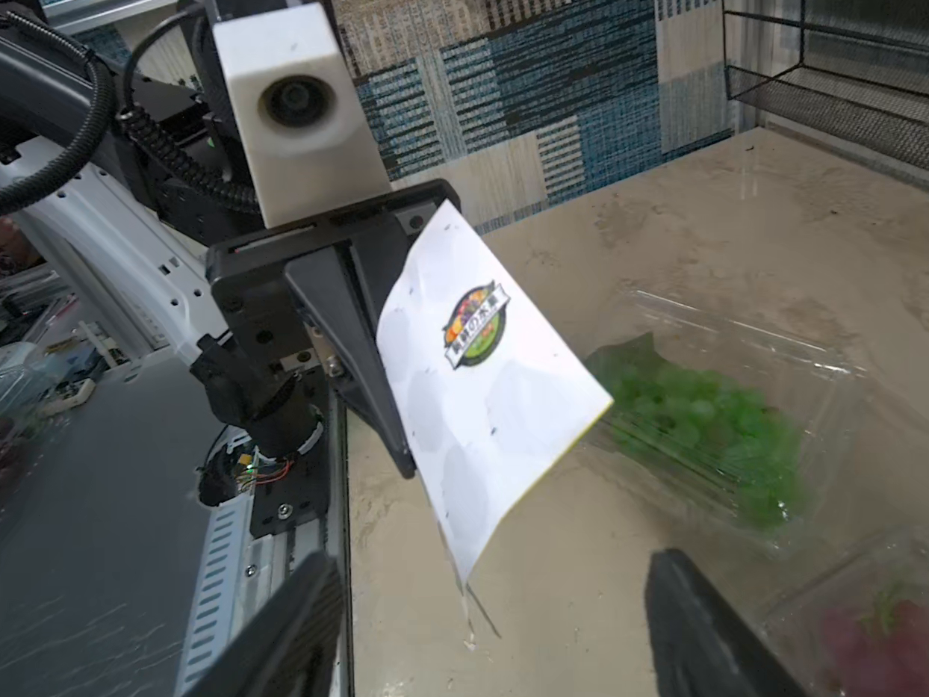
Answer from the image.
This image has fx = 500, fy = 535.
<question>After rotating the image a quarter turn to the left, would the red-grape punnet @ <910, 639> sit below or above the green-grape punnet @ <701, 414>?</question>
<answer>above</answer>
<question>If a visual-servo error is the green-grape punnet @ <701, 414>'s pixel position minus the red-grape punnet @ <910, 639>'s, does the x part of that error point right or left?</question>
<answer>left</answer>
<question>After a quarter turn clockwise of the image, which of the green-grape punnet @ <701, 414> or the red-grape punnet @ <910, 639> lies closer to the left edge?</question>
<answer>the red-grape punnet</answer>
